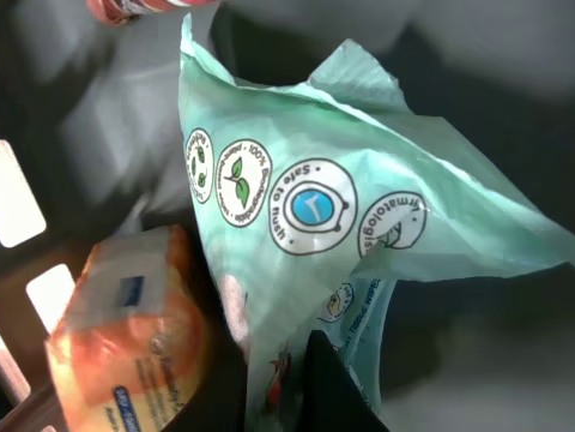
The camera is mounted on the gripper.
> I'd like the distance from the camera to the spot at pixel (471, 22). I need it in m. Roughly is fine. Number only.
0.08
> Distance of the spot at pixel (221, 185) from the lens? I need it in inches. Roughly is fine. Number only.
3
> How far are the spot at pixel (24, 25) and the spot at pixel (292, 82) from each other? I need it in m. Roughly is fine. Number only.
0.07
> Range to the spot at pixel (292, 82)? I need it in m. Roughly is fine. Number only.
0.09
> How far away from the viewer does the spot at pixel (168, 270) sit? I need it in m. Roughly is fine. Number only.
0.09
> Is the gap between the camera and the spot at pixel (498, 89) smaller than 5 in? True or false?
True
